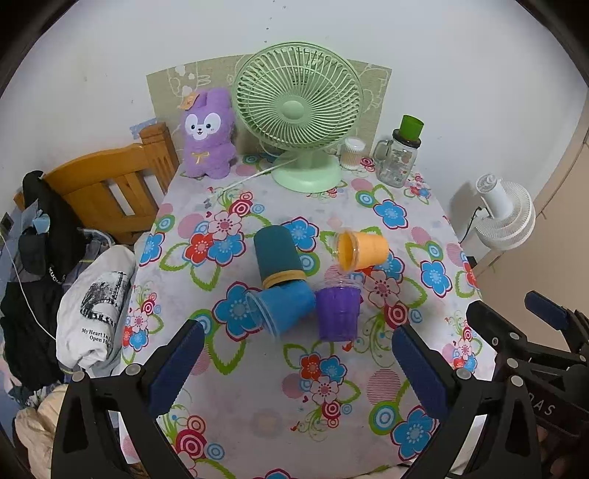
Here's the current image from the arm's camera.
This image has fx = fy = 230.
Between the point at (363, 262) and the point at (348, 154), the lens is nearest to the point at (363, 262).
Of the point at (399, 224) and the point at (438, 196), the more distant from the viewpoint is the point at (438, 196).
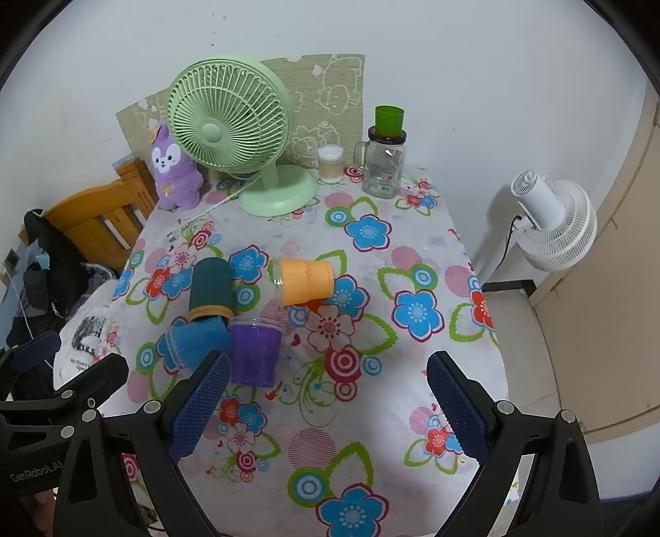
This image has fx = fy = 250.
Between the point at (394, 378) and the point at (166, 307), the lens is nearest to the point at (394, 378).
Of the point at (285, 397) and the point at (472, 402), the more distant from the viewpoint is the point at (285, 397).
